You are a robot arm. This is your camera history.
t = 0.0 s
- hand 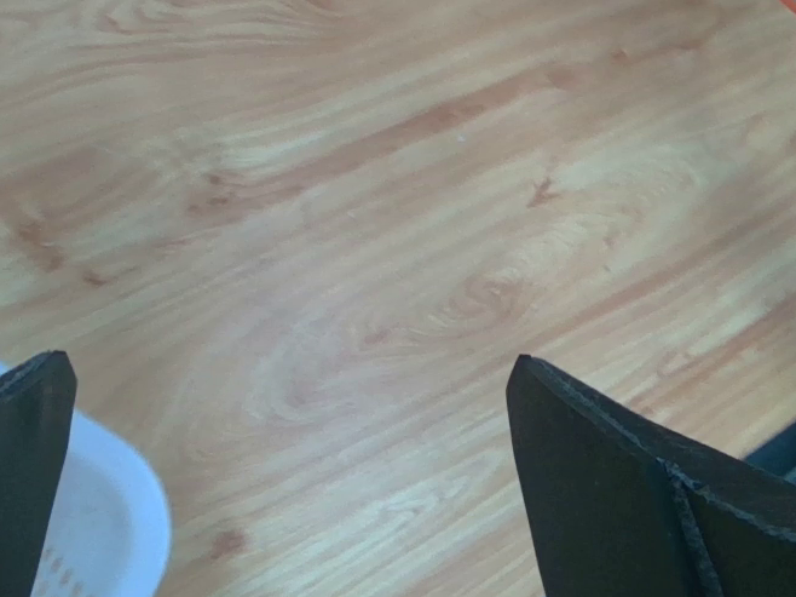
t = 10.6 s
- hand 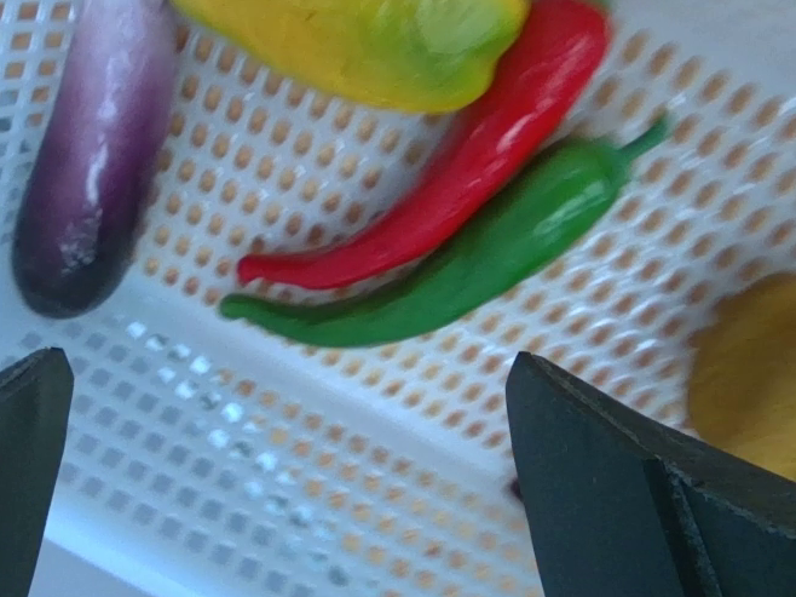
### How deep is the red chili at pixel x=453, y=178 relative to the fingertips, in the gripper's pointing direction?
Approximately 10.8 cm

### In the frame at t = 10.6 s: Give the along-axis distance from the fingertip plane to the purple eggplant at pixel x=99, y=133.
Approximately 12.8 cm

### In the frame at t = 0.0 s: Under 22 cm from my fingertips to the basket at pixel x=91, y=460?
Yes

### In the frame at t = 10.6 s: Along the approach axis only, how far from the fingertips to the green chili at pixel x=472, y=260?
Approximately 9.5 cm

